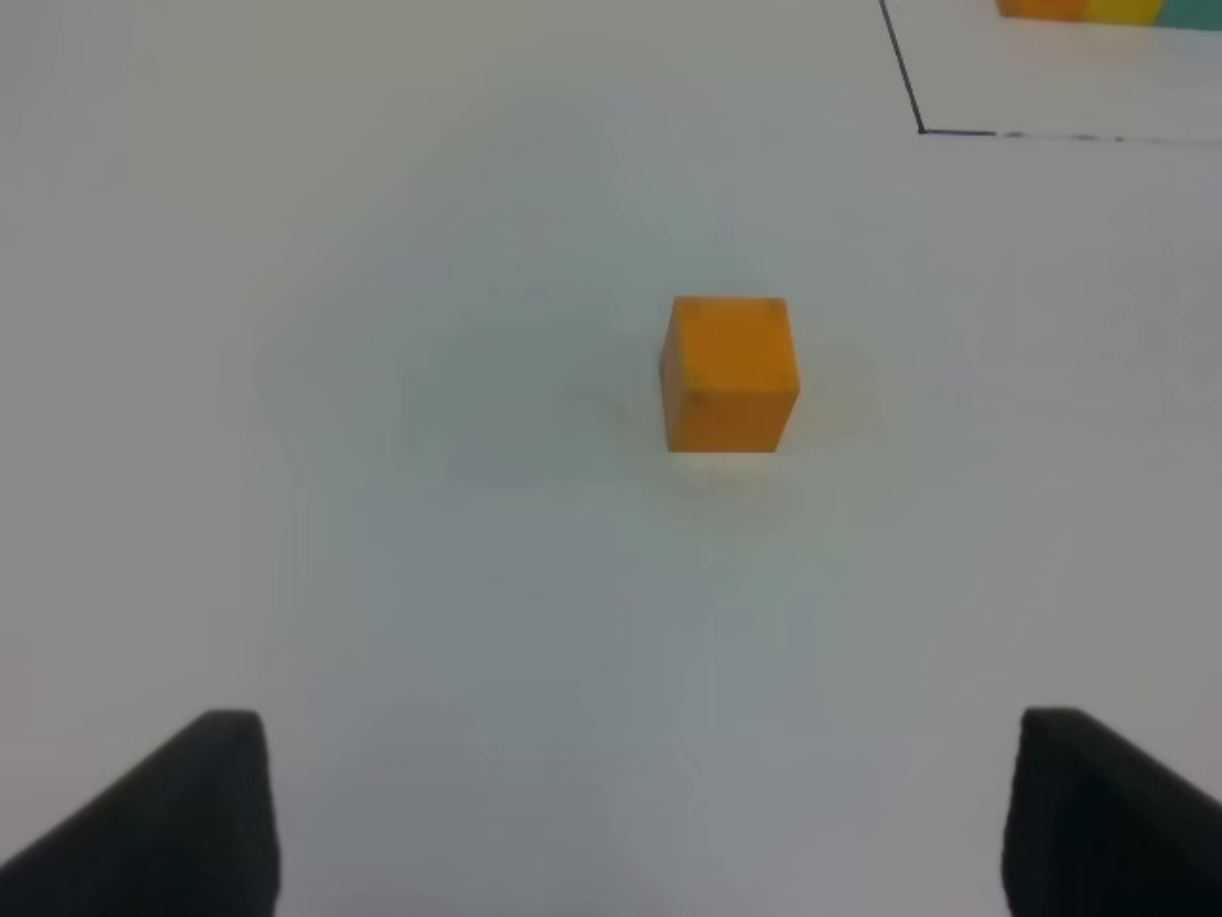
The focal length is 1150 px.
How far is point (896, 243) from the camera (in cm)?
46.6
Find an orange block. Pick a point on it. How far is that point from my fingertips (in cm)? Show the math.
Where the fingertips would meet: pixel (653, 748), depth ≈ 12.4 cm
Orange block: pixel (732, 386), depth ≈ 36.2 cm
Ahead = object depth − fingertip depth = 36.2 − 12.4 = 23.8 cm
Right of the fingertips ≈ 3.1 cm
Down from the fingertips ≈ -5.5 cm
Straight-line distance = √(ahead² + right² + down²) = √(23.8² + 3.1² + (-5.5)²) = 24.6 cm
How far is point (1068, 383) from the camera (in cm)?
43.0
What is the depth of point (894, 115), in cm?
51.3
